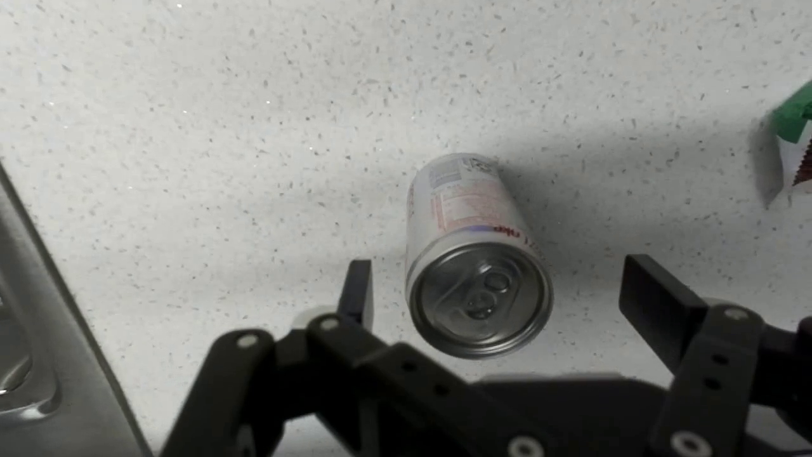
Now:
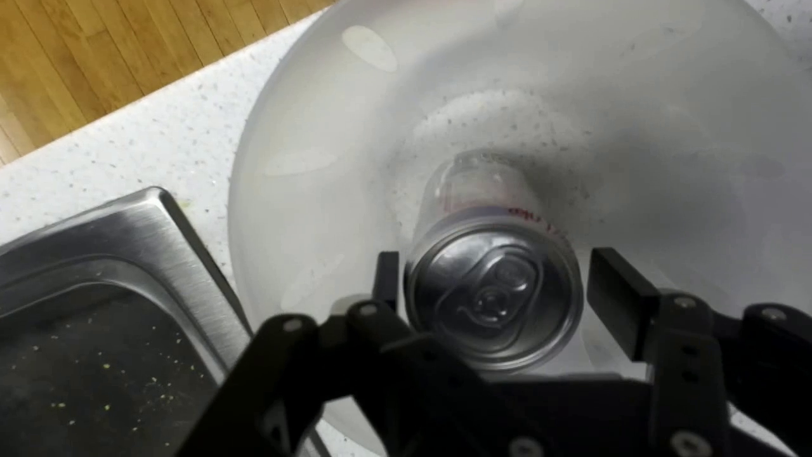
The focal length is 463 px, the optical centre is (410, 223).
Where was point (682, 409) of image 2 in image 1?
on the gripper
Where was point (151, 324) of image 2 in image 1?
out of view
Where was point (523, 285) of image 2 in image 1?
moved
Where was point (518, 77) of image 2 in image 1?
out of view
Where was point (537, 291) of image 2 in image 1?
moved
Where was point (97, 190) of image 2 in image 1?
out of view
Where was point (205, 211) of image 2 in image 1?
out of view
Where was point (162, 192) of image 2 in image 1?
out of view
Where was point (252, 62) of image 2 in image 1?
out of view
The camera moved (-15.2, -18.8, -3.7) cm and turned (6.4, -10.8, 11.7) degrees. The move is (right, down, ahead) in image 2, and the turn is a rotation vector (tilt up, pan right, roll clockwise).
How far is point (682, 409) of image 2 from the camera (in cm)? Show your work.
In image 1: it moves with the camera, so can't triangulate
Depth by eye: about 7.5 cm
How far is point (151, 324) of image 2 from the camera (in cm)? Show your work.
In image 1: out of view, so can't triangulate
Depth by eye: about 44.5 cm
